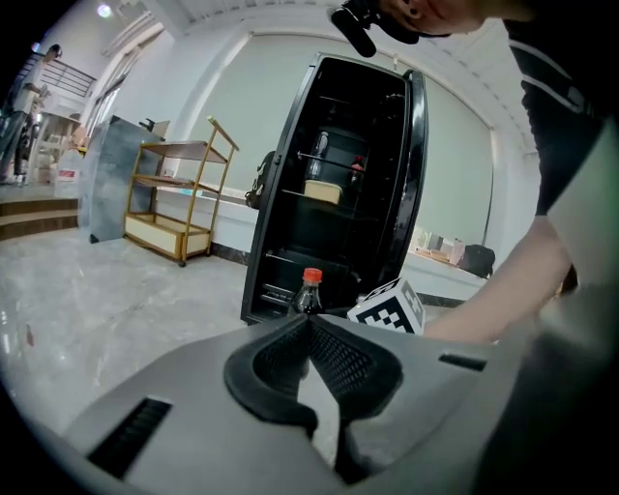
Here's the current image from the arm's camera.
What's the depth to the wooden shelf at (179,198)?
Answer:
34.8 in
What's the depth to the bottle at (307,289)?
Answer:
8.9 in
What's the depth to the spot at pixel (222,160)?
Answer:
31.7 in
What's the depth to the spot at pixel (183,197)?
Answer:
34.7 in
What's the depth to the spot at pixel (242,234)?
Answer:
36.1 in
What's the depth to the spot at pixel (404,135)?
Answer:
13.3 in
